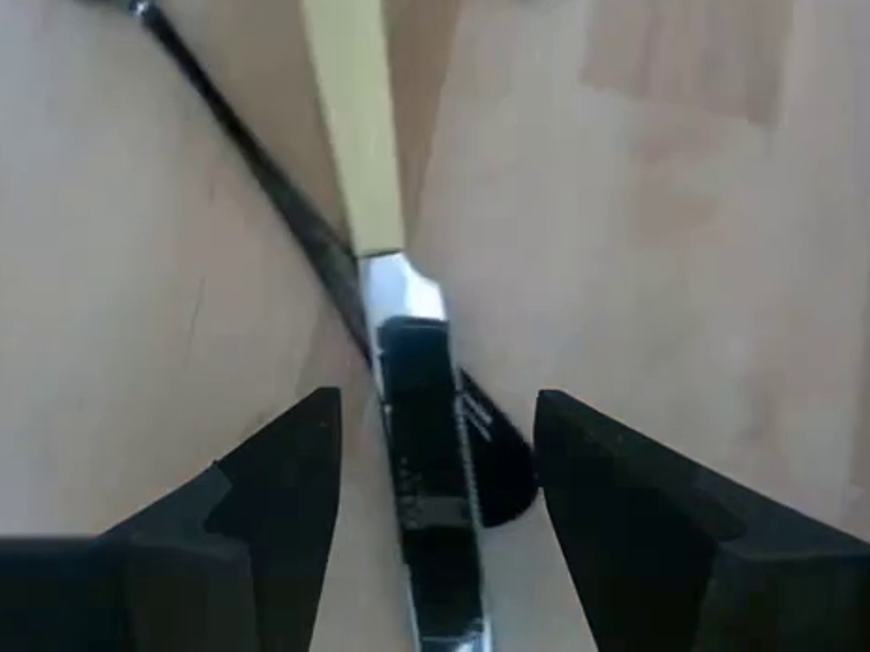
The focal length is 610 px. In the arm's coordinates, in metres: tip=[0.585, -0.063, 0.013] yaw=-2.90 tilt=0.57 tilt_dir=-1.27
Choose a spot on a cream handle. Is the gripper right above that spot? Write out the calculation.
Cream handle: at (364, 180)
Where the gripper would land: (442, 417)
Offset right in the image: about -0.015 m
Offset up in the image: about 0.048 m
Image right, in the arm's axes = (cos(yaw), sin(yaw)) = (cos(-2.90), sin(-2.90)) = (-0.971, -0.239)
Image up, in the arm's axes = (-sin(yaw), cos(yaw)) = (0.239, -0.971)
Move = offset right * image right + offset up * image up = -0.015 * (-0.971, -0.239) + 0.048 * (0.239, -0.971) = (0.026, -0.043) m
Goal = tip + move = (0.585, -0.063) + (0.026, -0.043) = (0.611, -0.106) m
Distance to move = sqrt(0.026^2 + (-0.043)^2) = 0.050 m
Lined up (within 0.02 m)? 0.050 >= 0.02, so no
